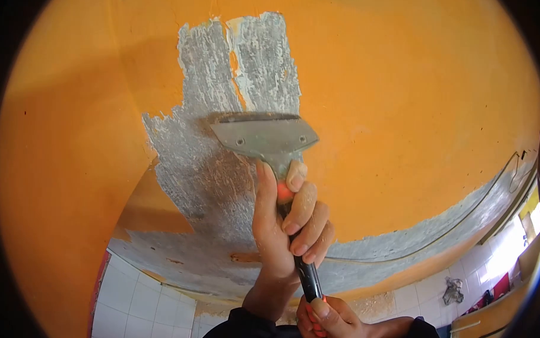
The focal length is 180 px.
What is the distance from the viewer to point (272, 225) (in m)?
0.157

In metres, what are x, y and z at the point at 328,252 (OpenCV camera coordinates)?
(0.159, 0.227, 0.443)

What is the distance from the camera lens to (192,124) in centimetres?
19.5

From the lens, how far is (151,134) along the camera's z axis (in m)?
0.202

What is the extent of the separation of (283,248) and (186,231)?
317mm

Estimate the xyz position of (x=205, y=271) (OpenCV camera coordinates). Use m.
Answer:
(-0.265, 0.417, 0.626)

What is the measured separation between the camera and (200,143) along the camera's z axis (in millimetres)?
213

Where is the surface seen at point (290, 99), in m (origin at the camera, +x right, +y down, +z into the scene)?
(0.021, -0.071, 0.176)

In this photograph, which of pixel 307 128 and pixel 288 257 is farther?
pixel 307 128

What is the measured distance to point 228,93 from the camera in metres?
0.171

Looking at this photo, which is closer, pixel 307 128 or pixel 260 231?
pixel 260 231

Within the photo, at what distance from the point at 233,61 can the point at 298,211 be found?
0.490 feet

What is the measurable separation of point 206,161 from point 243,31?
0.165 meters

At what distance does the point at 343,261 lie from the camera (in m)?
0.505

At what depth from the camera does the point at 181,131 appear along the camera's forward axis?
0.201 metres

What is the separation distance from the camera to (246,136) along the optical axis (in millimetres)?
169

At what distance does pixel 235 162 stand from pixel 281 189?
9.1 centimetres

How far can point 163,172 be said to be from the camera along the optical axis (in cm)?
24.9

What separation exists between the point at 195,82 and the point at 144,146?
0.367 ft

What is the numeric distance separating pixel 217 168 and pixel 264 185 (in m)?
0.103
